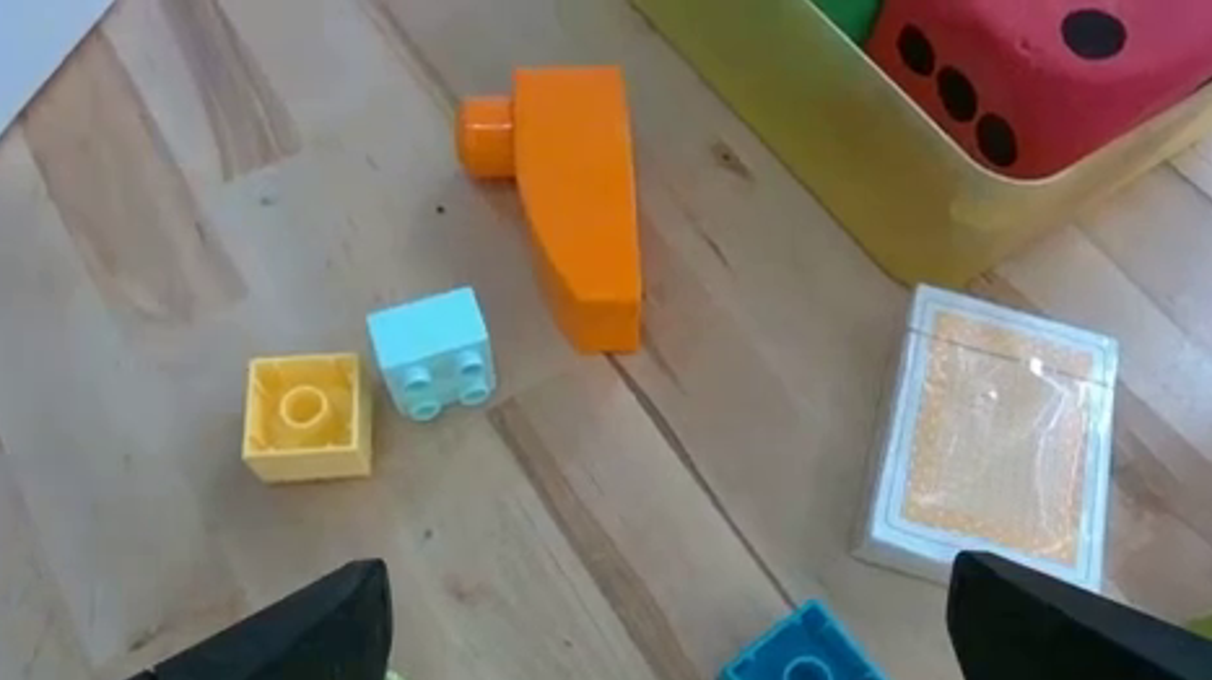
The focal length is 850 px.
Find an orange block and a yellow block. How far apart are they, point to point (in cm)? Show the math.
Orange block: pixel (548, 136), depth ~ 27.1 cm
Yellow block: pixel (307, 442), depth ~ 24.1 cm
Difference across the image ~ 11.9 cm
Depth difference = 27.1 - 24.1 = 3.0 cm
Straight-line distance = sqrt(difference across the image**2 + depth difference**2) = sqrt(11.9**2 + 3.0**2) = 12.3 cm
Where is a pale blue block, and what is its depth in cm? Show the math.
Location: (434, 356)
Edge pixels: (381, 371), (489, 341)
Apparent span = sqrt((489 - 381)**2 + (371 - 341)**2) = 112 px
Physical span ~ 3.1 cm
Depth = focal length * physical span / apparent span = 850 * 3.1 / 112 = 23.5 cm
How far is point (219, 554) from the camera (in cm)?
24.5
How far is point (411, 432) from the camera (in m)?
0.263
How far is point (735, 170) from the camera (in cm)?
30.9
